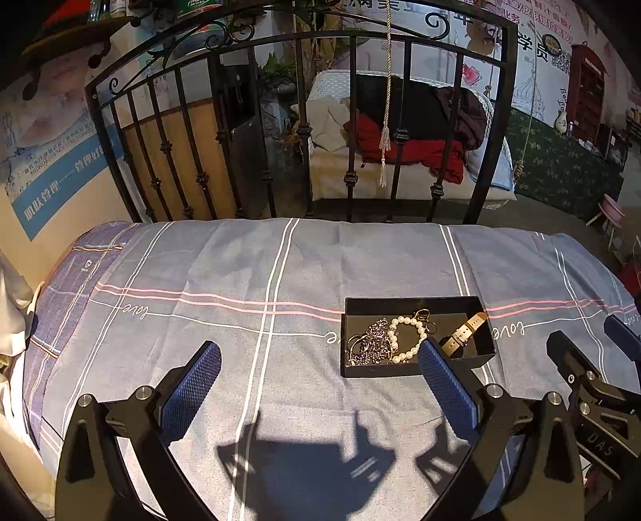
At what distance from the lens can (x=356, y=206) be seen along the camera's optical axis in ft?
3.735

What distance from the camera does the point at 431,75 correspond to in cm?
140.2

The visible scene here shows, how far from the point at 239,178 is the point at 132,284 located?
0.442m

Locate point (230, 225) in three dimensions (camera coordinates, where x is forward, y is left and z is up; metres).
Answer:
(0.478, 0.184, 0.092)

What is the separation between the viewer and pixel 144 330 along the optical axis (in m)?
0.310

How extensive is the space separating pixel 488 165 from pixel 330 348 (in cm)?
54.4

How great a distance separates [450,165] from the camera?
91.7cm

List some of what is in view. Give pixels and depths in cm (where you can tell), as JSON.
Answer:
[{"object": "black open box", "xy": [417, 371]}, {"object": "black iron bed rail", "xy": [305, 132], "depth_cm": 50.1}, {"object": "dark tangled chain", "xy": [373, 341]}, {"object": "white pearl bracelet", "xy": [405, 355]}, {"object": "tan strap", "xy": [467, 331], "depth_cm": 24.9}]

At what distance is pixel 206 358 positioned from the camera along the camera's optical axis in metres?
0.095

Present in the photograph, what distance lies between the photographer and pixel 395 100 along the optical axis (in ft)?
3.024

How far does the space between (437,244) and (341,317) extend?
23.7 centimetres

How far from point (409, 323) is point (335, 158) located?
0.933 meters

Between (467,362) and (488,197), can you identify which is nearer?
(467,362)

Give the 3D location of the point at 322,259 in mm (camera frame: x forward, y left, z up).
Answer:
(400, -4, 17)

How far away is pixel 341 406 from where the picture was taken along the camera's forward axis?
0.251 meters

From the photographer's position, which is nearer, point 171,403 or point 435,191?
point 171,403

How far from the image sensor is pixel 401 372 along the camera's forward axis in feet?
0.856
